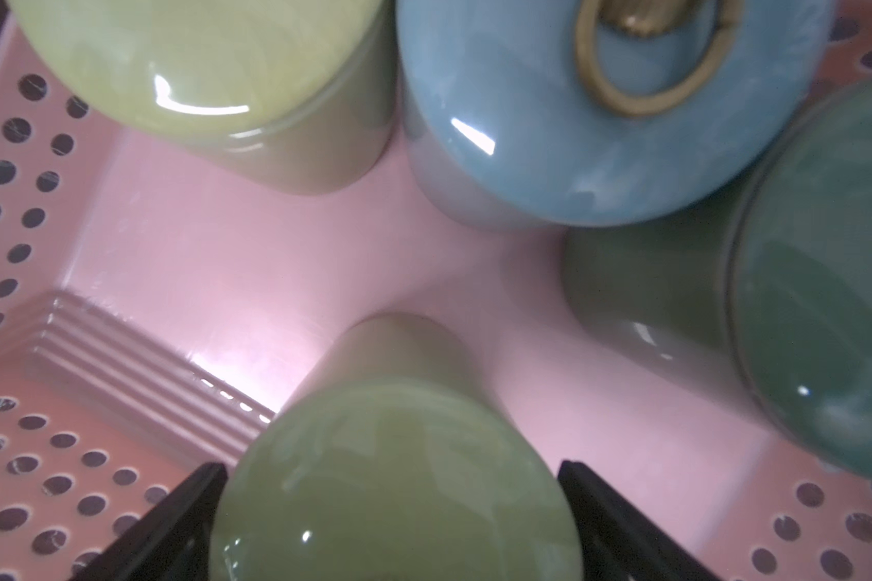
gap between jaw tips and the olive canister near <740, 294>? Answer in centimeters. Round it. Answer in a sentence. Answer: The olive canister near <740, 294> sits 9 centimeters from the gripper's fingertips.
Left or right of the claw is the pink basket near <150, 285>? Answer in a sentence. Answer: In the photo, the pink basket near <150, 285> is found to the left of the gripper.
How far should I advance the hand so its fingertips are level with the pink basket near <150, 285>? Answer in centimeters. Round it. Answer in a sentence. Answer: The axial distance from the jaws to the pink basket near <150, 285> is 8 centimeters.
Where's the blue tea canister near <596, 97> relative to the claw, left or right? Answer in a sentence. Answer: Measured against the claw, the blue tea canister near <596, 97> lies right.
